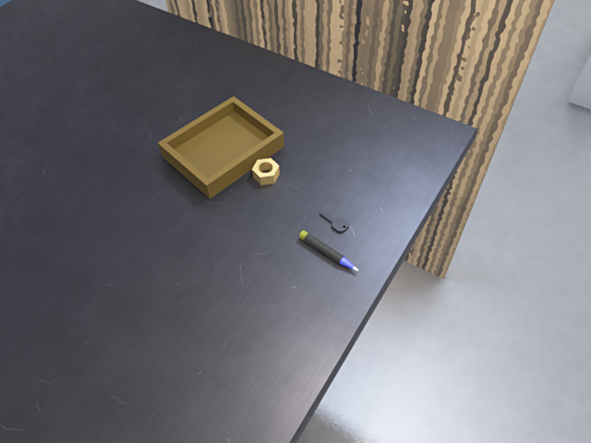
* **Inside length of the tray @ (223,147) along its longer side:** 12 cm
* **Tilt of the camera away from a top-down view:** 36 deg
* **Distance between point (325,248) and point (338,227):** 4 cm
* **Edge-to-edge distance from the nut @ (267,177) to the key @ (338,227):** 8 cm
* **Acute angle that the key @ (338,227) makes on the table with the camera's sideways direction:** 43 deg
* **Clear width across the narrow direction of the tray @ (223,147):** 9 cm
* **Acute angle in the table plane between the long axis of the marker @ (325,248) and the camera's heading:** 49 deg
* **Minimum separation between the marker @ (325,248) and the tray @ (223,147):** 13 cm
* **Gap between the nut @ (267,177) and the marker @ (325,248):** 9 cm
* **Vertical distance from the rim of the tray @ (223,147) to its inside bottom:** 2 cm
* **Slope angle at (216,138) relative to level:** 0 deg
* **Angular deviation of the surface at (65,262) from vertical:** 90 deg
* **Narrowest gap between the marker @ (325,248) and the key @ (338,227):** 3 cm
